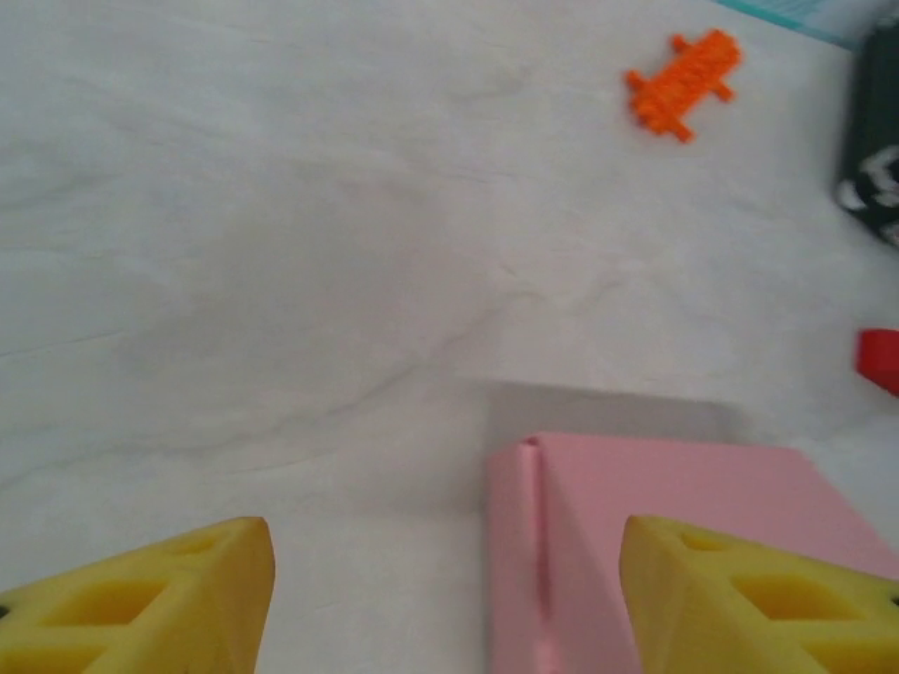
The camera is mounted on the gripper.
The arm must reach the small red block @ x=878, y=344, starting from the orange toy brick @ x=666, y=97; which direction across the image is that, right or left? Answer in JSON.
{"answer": "right"}
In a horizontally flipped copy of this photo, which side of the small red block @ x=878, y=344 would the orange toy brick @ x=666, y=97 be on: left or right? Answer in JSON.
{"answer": "right"}
